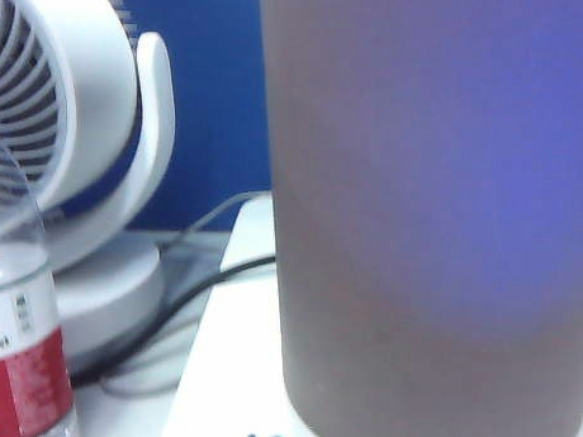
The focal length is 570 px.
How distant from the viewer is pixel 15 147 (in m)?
0.381

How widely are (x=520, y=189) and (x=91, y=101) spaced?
0.939ft

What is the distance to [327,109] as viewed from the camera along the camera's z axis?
0.585 feet

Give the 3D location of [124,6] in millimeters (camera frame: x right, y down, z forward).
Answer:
(-170, -217, 599)

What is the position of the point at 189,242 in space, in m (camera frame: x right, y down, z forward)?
(-0.111, 0.026, 0.634)

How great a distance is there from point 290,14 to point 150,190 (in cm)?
31.5

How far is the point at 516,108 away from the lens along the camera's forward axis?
163 mm

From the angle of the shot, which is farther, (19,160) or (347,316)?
(19,160)

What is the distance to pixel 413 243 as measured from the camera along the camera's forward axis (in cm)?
18.6

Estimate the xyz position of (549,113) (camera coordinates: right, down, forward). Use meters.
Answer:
(0.075, -0.031, 0.165)

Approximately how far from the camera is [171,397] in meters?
0.405

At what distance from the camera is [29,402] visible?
314 millimetres

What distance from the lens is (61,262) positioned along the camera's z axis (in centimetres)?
44.3

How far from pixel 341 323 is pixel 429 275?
0.039 meters

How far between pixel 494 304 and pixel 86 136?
0.281 m

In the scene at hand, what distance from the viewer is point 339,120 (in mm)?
178

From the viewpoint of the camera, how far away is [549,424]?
0.774 feet

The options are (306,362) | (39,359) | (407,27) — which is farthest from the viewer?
(39,359)

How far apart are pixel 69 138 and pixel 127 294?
0.129 m

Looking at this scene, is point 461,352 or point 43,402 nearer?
point 461,352

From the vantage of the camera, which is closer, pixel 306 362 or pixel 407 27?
pixel 407 27

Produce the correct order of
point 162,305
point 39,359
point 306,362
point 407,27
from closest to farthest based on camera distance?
point 407,27 < point 306,362 < point 39,359 < point 162,305

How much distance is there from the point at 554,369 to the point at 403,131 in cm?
11.8
